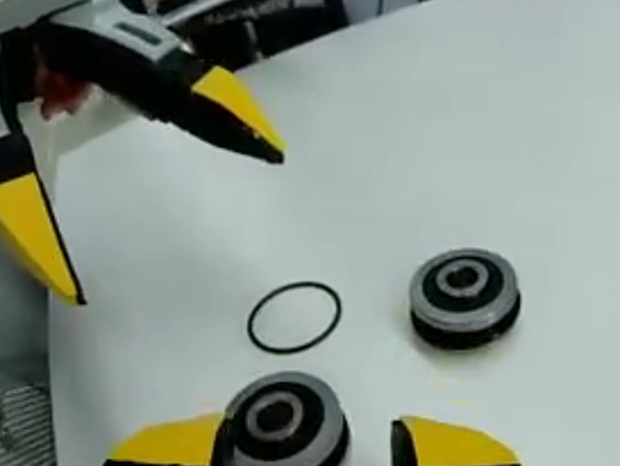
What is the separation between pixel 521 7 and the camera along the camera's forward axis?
1.788ft

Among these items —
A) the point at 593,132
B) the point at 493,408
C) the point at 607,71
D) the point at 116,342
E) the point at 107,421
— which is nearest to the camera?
the point at 493,408

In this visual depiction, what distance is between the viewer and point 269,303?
0.22m

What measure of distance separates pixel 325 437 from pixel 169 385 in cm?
8.6

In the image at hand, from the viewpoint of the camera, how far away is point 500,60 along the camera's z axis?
398 mm

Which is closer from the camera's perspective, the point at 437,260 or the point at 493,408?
the point at 493,408

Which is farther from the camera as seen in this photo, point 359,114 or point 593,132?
point 359,114

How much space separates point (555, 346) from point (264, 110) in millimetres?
355

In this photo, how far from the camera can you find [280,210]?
0.29 m

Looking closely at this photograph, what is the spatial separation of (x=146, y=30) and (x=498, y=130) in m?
0.22

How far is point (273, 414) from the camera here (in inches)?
5.80

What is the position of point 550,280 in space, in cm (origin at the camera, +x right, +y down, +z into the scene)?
(10.0, 2.2, 18.3)

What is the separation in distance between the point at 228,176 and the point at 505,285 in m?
0.23

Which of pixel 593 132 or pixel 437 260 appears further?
pixel 593 132

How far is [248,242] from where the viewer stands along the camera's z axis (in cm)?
26.9

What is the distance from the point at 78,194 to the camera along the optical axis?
0.41m

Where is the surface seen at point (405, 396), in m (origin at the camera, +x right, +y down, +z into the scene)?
(0.034, 0.059, 0.162)

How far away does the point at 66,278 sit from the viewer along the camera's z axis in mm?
131

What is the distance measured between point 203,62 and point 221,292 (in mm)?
113

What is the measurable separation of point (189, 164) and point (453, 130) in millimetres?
214

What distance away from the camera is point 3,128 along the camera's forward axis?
147 millimetres

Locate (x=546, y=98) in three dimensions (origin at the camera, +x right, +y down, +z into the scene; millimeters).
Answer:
(176, -96, 315)

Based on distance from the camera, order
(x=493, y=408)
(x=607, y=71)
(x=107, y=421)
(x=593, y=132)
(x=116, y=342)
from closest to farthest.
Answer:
(x=493, y=408)
(x=107, y=421)
(x=116, y=342)
(x=593, y=132)
(x=607, y=71)
